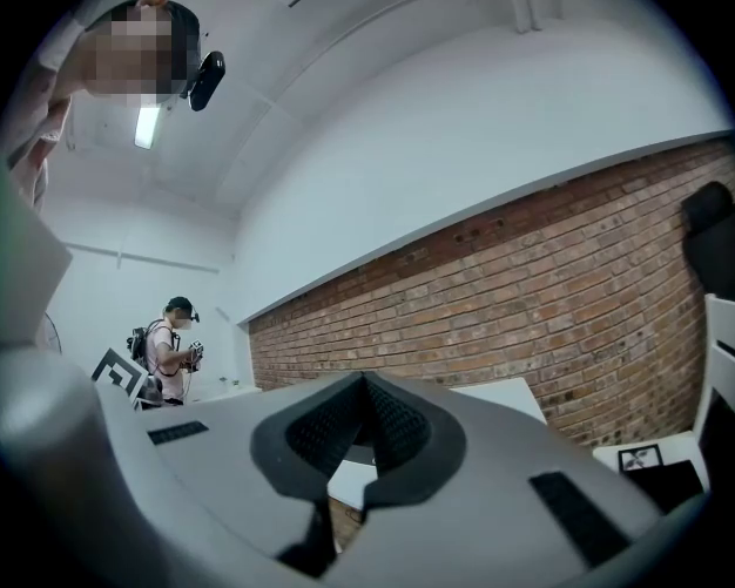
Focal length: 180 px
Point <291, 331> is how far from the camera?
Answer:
About 135.7 cm.
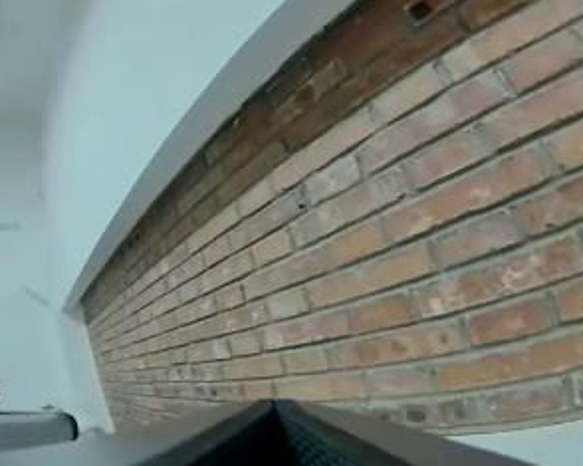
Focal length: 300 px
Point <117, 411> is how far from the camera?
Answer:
About 144.0 cm.
